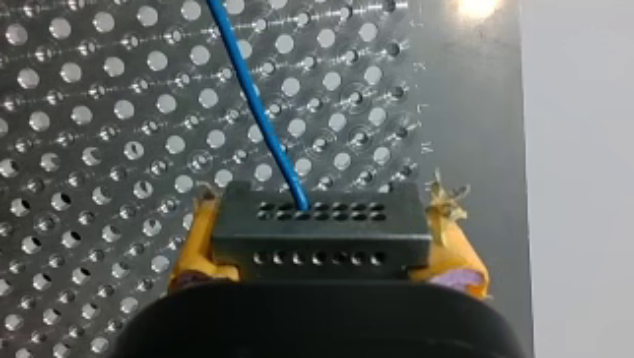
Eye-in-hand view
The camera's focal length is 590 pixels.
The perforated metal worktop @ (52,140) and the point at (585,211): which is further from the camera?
the point at (585,211)

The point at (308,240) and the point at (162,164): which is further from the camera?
the point at (162,164)

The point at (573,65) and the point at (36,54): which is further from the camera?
the point at (573,65)

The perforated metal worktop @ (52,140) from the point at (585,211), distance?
29.6 cm

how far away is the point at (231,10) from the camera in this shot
28.4 cm

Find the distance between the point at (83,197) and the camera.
29.8 cm

